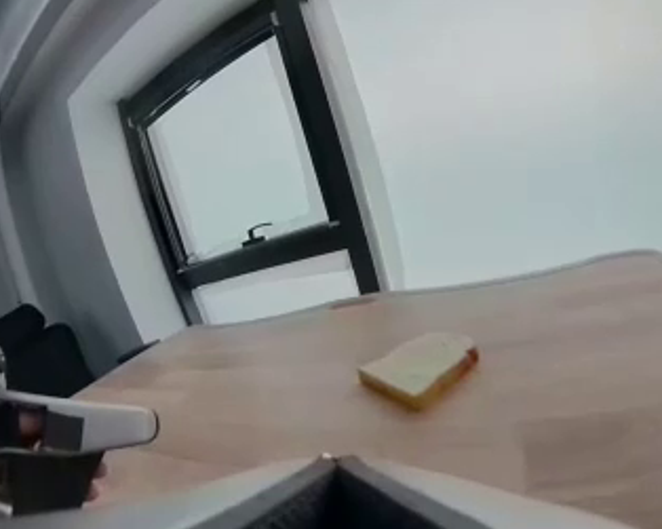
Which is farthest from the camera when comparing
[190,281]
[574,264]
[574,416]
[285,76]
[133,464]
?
[190,281]

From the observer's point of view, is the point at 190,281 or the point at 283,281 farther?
the point at 190,281

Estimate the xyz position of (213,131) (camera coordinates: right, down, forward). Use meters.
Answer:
(-0.474, -0.548, 1.226)

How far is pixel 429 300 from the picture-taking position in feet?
2.099

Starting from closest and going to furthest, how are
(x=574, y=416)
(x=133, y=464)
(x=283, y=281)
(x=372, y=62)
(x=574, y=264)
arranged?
1. (x=574, y=416)
2. (x=133, y=464)
3. (x=574, y=264)
4. (x=372, y=62)
5. (x=283, y=281)

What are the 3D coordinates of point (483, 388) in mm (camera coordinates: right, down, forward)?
(167, 133, 310)

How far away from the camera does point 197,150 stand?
1.278 metres

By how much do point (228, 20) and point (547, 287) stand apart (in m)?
1.337

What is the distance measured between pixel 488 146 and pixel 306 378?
2.831 ft

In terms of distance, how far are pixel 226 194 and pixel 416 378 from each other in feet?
3.821

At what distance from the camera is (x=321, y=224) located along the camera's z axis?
43.66 inches

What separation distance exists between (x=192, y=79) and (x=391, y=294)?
114.4cm

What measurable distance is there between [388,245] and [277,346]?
1.966 ft

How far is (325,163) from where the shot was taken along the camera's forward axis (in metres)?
1.005

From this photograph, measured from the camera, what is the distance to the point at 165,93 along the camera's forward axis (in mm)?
1209

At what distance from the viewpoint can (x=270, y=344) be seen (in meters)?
0.658

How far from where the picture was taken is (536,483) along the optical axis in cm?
17.8

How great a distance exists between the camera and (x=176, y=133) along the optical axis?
1.293 m

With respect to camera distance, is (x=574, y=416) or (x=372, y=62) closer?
(x=574, y=416)

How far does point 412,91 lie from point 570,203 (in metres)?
0.597

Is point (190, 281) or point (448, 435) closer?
point (448, 435)

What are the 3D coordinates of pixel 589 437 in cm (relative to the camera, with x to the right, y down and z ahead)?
(21.4, 13.8, 19.5)

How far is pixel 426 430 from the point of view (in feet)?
0.909
